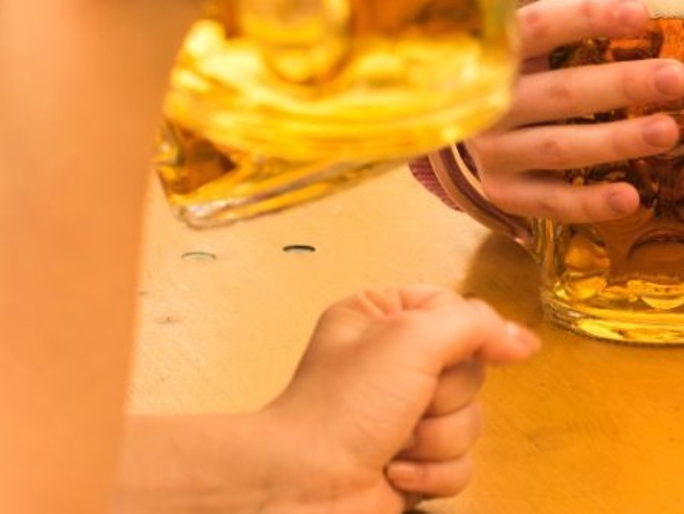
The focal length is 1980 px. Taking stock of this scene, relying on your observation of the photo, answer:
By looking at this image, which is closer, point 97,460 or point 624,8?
point 97,460

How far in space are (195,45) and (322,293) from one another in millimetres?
500

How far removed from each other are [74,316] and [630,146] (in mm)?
494

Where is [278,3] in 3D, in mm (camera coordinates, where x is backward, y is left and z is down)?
(-564, 18, -72)

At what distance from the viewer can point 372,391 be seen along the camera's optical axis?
914 mm

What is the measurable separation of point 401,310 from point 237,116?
315 millimetres

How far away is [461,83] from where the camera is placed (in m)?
0.67

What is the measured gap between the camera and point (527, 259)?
1.26 metres

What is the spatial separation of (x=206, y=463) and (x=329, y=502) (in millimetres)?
57

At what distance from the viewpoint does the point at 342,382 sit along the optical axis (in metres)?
0.93

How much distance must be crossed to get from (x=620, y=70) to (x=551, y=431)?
0.21 m

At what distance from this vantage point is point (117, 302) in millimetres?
679

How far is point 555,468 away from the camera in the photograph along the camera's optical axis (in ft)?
3.17

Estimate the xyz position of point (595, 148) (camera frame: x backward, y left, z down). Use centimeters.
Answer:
(-110, -14, -6)

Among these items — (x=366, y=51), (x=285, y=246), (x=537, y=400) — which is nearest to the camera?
(x=366, y=51)

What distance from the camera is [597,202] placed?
110 cm

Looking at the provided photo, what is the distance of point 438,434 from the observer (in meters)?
0.91

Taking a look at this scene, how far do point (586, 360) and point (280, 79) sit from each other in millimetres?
480

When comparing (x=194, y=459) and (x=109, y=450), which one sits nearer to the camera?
(x=109, y=450)

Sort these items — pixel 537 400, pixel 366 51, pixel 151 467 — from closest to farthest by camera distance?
pixel 366 51
pixel 151 467
pixel 537 400

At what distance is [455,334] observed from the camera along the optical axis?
3.04 feet

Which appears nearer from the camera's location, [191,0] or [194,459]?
[191,0]

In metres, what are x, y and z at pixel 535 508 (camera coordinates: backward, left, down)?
(-0.93, -0.09, 0.12)
